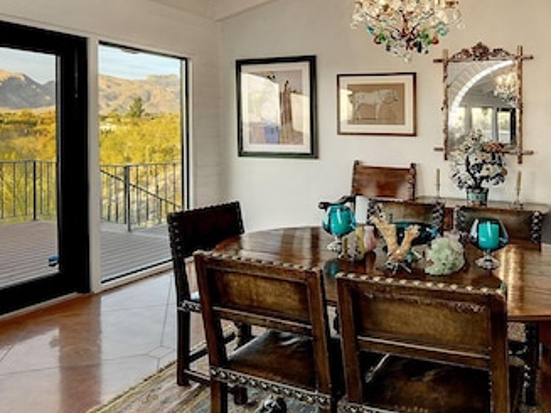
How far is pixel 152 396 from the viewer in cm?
289

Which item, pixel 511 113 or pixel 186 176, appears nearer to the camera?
pixel 511 113

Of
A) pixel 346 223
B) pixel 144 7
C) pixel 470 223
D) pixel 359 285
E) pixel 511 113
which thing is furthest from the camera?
pixel 144 7

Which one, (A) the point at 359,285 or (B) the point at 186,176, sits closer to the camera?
(A) the point at 359,285

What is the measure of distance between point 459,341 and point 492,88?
11.4ft

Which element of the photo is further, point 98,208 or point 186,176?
point 186,176

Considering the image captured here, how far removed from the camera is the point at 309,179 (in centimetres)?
544

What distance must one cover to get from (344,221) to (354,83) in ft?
9.39

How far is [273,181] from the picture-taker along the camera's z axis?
5.68m

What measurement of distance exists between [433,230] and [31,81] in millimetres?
3291

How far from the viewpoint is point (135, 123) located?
532cm

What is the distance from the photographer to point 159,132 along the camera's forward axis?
18.2ft

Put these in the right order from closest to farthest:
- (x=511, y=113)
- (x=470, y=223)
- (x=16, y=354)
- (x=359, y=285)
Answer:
1. (x=359, y=285)
2. (x=470, y=223)
3. (x=16, y=354)
4. (x=511, y=113)

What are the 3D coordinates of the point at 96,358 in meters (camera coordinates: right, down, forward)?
(-1.02, 0.90, 3.47)

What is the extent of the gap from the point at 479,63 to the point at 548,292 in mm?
3080

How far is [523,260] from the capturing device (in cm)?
228

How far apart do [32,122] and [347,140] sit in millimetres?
2545

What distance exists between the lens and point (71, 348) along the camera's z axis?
144 inches

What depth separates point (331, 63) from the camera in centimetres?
518

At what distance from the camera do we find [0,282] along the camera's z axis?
4.32 meters

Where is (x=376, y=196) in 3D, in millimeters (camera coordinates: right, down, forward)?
(934, -92, 4923)

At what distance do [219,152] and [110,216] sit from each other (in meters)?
1.26

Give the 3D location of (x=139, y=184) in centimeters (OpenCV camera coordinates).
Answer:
(-129, -21, 573)
